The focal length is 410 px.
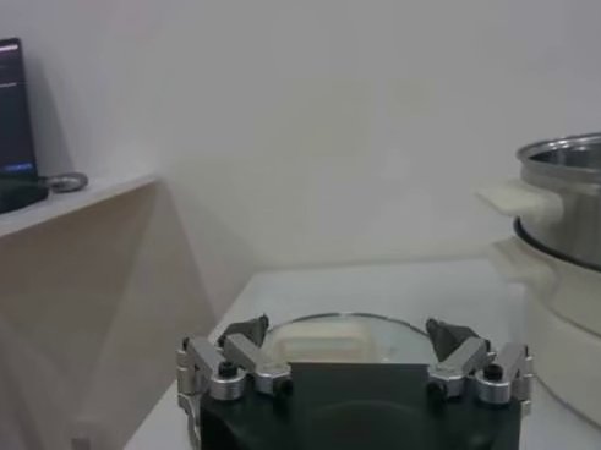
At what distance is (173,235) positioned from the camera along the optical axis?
2.624 feet

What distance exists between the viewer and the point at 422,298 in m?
0.561

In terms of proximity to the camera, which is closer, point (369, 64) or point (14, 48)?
point (369, 64)

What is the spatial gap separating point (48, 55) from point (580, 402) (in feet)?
3.105

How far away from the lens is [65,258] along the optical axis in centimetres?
87.1

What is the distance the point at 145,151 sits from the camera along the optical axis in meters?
0.772

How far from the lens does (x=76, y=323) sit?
0.907 meters

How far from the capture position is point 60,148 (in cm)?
81.2

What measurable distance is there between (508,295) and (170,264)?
2.007ft

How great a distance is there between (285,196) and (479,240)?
344 millimetres

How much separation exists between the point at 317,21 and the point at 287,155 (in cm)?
22.1

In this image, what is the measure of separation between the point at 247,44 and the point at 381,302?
0.472 meters

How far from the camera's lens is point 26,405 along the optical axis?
1005mm

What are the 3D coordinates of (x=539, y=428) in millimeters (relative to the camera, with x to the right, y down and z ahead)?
(201, 172, 321)

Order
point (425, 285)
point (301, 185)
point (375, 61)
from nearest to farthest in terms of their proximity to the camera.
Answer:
point (425, 285)
point (375, 61)
point (301, 185)

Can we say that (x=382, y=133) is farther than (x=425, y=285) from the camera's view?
Yes

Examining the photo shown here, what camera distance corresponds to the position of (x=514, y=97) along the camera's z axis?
608 mm

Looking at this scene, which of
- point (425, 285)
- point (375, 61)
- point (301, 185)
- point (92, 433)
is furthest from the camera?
point (92, 433)

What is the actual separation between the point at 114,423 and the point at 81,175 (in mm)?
626

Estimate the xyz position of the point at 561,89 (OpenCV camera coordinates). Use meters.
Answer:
(0.401, -0.208, 0.591)

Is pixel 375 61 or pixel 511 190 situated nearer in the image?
pixel 511 190

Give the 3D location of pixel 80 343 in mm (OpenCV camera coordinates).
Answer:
(-483, 260, 919)

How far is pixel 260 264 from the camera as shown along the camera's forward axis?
76.8 cm
